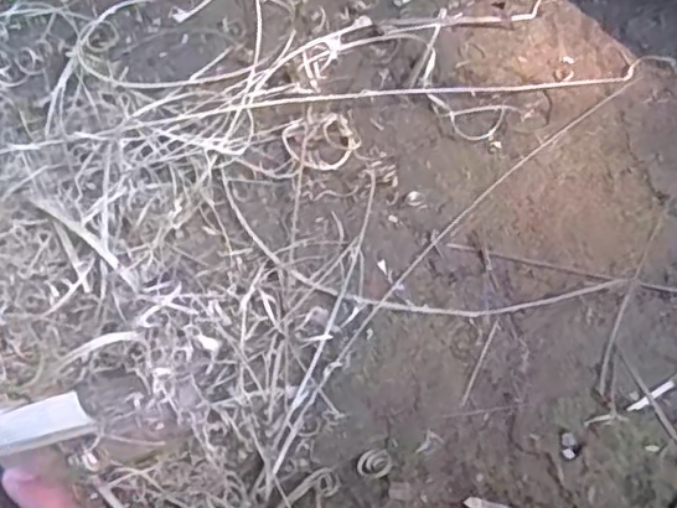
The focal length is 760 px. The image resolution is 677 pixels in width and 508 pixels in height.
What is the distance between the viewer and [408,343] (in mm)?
614

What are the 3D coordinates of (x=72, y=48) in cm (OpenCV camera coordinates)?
(-24.9, -19.2, 69.2)

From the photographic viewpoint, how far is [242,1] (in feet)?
2.31

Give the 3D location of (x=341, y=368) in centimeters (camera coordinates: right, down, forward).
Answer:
(0.2, 8.9, 60.4)

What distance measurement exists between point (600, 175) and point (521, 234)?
0.09 metres

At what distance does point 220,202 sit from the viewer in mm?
642

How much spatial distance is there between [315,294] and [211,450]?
0.466ft

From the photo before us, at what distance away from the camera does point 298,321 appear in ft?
2.01

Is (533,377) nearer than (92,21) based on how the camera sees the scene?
Yes

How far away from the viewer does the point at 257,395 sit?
1.940 ft

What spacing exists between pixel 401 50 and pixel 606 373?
0.33 m

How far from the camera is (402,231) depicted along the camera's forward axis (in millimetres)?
646

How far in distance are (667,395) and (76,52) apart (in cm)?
58.9

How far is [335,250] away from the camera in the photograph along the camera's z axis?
625mm

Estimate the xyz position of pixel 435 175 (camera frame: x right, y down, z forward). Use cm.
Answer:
(8.5, -6.9, 65.7)

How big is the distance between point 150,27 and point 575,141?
1.338 ft

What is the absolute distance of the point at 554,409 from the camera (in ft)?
1.99

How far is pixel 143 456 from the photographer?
576mm

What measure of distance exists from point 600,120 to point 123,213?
1.390 ft

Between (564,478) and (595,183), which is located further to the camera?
(595,183)
